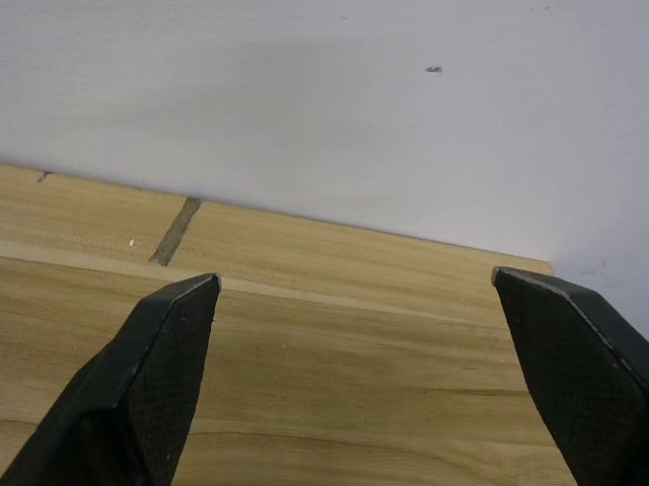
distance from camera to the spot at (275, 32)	7 in
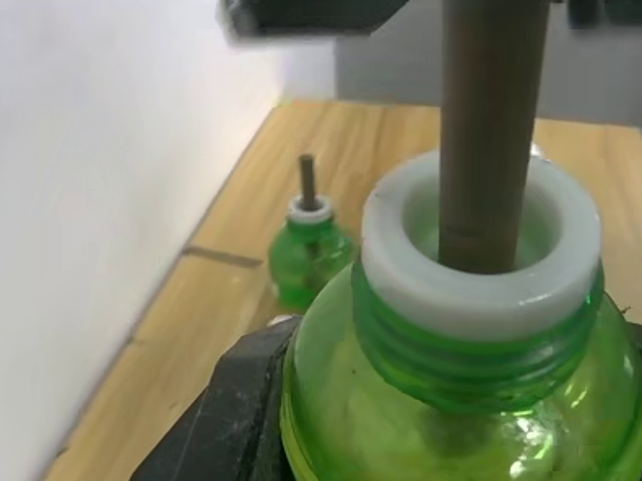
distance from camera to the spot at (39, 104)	12 in
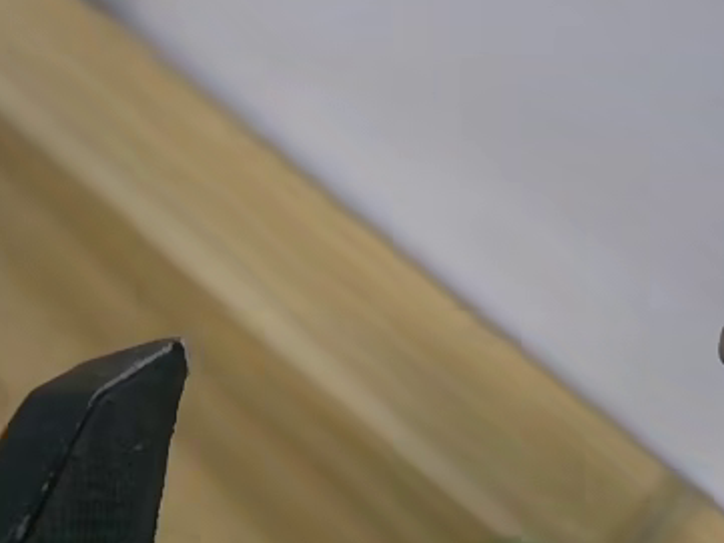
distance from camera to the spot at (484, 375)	11 in
